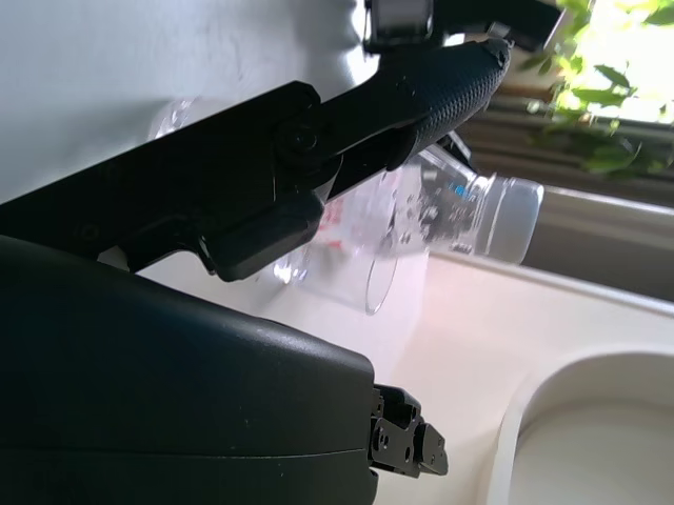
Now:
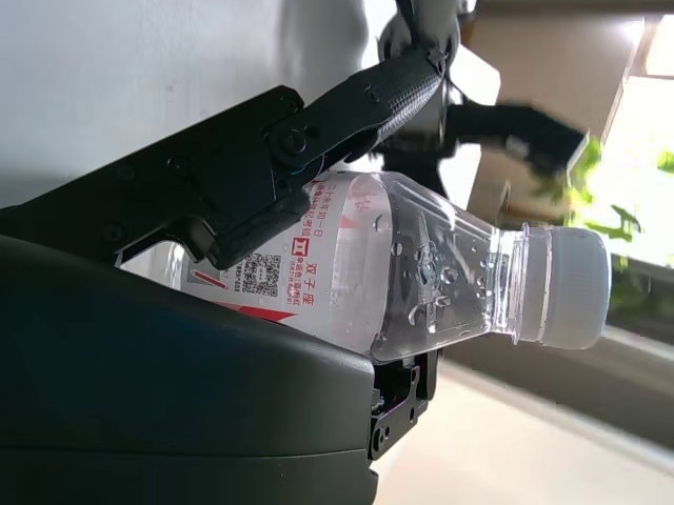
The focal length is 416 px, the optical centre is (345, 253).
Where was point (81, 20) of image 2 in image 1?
out of view
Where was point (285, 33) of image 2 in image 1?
out of view
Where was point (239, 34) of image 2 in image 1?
out of view
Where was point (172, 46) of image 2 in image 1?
out of view
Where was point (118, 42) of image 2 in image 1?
out of view
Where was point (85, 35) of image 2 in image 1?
out of view
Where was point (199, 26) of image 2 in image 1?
out of view
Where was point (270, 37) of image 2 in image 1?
out of view
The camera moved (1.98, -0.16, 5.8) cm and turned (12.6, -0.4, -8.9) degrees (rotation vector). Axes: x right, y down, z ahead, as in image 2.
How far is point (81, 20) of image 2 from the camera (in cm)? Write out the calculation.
In image 1: out of view, so can't triangulate
Depth by eye: about 13.9 cm
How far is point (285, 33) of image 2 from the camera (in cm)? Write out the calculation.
In image 1: out of view, so can't triangulate
Depth by eye: about 22.0 cm
